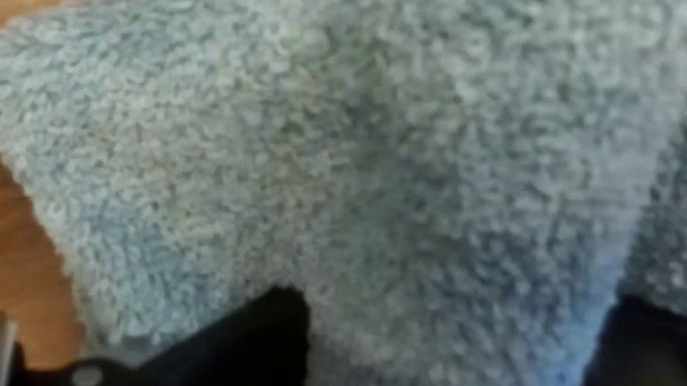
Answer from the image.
**What's the length of the vector from the towel located at (362, 128) to the spot at (535, 61)? Measure in inches.**
Around 1.2 in.

